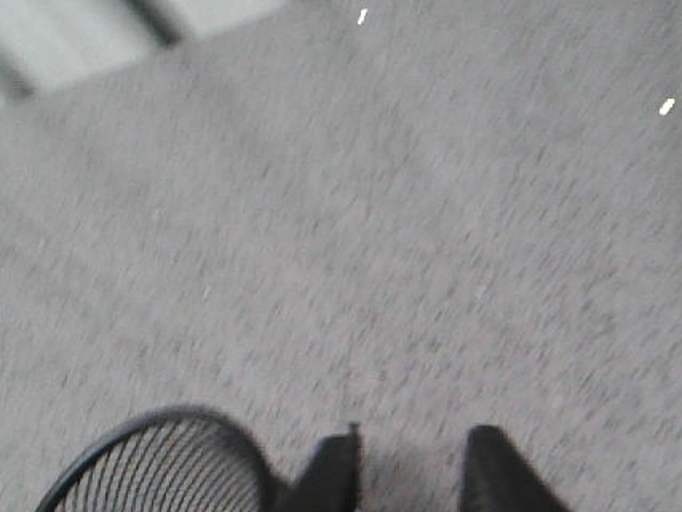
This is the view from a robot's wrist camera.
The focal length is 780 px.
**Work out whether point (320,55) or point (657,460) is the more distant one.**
Point (320,55).

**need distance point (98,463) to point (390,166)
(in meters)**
0.229 meters.

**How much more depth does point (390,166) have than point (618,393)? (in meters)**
0.146 meters.

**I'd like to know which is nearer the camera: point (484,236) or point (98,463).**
Point (98,463).

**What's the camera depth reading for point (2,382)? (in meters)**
0.471 meters.

